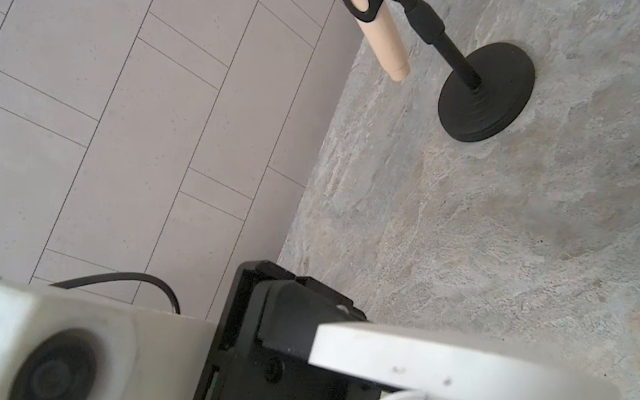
The distance between the lens and pixel (262, 63) is 744 mm.
The depth at pixel (152, 9) is 647 mm.
The nearer to the camera, of pixel (379, 236) and pixel (368, 374), is pixel (368, 374).
Looking through the camera, pixel (316, 37) is about 790 mm away.
The distance between the lens and pixel (224, 37) is 707 mm.
